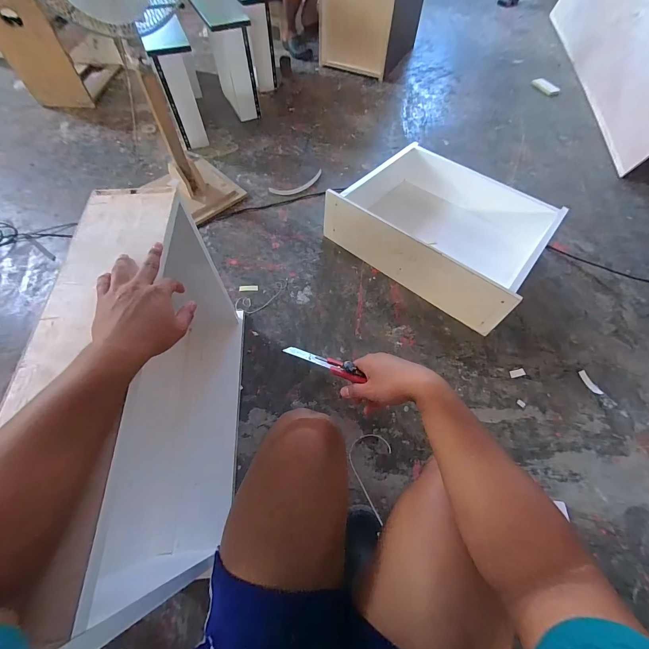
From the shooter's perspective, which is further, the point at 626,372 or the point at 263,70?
the point at 263,70

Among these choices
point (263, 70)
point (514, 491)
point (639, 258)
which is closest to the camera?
point (514, 491)

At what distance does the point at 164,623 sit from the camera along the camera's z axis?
622 mm

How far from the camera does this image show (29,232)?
3.698 feet

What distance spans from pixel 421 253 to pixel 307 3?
6.896ft

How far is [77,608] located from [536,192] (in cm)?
165.1

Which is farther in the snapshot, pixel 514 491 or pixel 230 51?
pixel 230 51

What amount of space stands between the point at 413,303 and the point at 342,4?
5.686ft

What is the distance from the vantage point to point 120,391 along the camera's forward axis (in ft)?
1.090

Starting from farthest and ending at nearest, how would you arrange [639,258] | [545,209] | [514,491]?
[639,258]
[545,209]
[514,491]

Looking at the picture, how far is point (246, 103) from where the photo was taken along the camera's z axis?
1.475 metres

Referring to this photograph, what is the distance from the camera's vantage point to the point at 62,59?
1.405 m

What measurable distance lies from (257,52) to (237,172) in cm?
76.4

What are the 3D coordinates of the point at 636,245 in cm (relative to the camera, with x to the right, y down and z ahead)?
(126.0, -31.9, 121.2)

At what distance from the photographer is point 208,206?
1195mm

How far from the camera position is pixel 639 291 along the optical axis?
103.4 cm

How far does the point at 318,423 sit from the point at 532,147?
193.9 cm

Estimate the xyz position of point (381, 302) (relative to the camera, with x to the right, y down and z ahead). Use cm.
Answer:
(19.2, -7.6, 101.5)

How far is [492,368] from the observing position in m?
0.901

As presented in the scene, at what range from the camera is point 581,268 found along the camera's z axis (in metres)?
1.108

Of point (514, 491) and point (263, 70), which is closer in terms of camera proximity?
point (514, 491)

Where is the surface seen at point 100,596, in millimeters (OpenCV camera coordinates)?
(-392, 476, 524)

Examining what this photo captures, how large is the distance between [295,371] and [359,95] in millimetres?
1614
